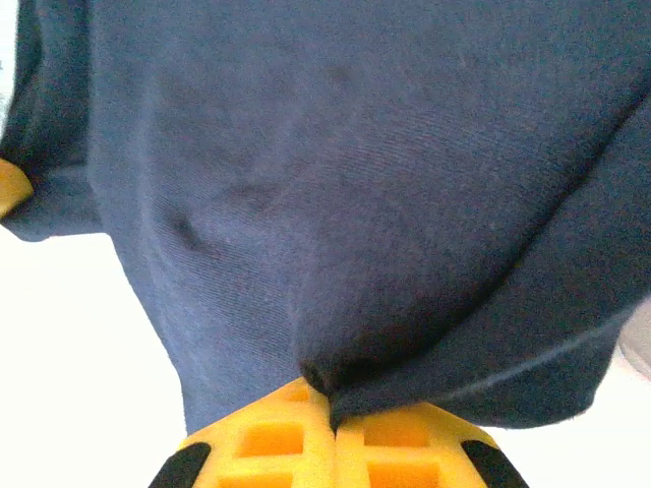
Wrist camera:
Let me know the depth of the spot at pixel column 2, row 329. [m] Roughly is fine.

0.33 meters.

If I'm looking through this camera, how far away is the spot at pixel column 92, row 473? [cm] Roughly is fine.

24 centimeters.

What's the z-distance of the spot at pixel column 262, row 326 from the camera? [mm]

130 millimeters.

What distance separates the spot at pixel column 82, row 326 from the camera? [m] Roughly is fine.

0.26 meters.

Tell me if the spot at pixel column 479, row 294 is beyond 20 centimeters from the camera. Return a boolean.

False

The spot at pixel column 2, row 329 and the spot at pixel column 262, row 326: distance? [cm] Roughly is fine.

32 centimeters.

